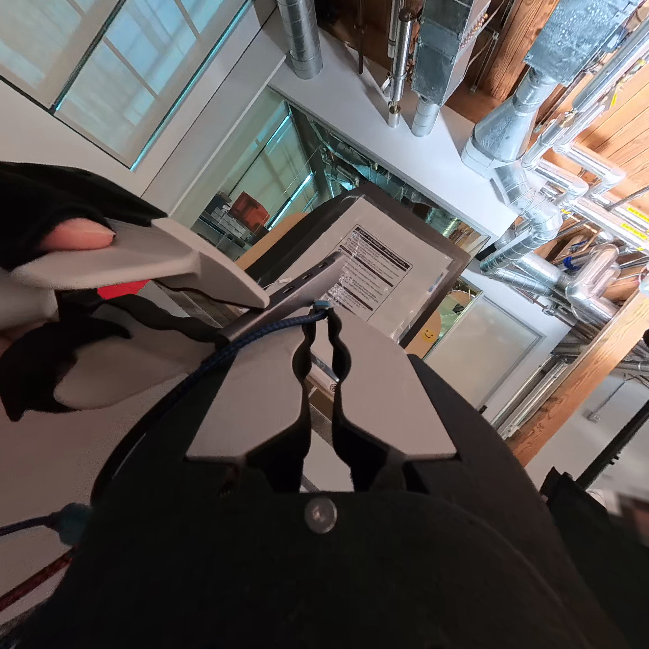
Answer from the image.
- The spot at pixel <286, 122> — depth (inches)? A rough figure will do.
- 161 in
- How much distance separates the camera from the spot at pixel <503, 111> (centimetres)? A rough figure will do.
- 203 cm
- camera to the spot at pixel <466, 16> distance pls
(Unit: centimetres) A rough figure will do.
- 158 cm
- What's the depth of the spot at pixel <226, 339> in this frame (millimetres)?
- 102 mm
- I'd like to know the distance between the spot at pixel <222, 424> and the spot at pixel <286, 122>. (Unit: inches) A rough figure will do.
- 200 in
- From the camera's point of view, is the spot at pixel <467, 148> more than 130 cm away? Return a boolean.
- True
